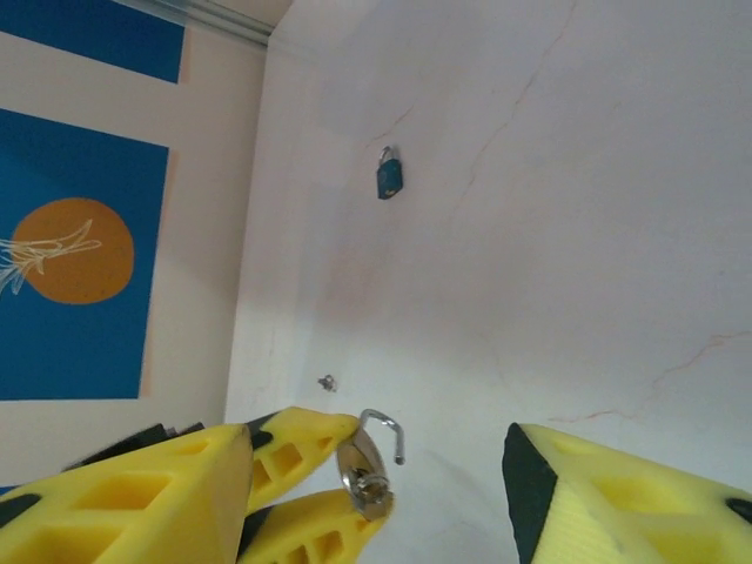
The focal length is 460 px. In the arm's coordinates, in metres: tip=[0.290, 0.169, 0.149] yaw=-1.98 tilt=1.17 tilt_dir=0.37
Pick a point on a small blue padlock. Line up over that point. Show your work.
Small blue padlock: at (390, 167)
Where the gripper would land: (711, 427)
Error right in the picture ~ -0.194 m
Error up in the picture ~ 0.185 m
Picture right, in the arm's axes = (cos(yaw), sin(yaw)) = (cos(-1.98), sin(-1.98)) = (-0.398, -0.917)
Picture up, in the arm's axes = (-sin(yaw), cos(yaw)) = (0.917, -0.398)
Move = error right * picture right + error up * picture up = -0.194 * (-0.398, -0.917) + 0.185 * (0.917, -0.398) = (0.247, 0.104) m
Target = tip + move = (0.290, 0.169) + (0.247, 0.104) = (0.537, 0.273) m
Length of the move = sqrt(0.247**2 + 0.104**2) = 0.268 m
Lined up to begin with (within 0.02 m)? 0.268 >= 0.02, so no
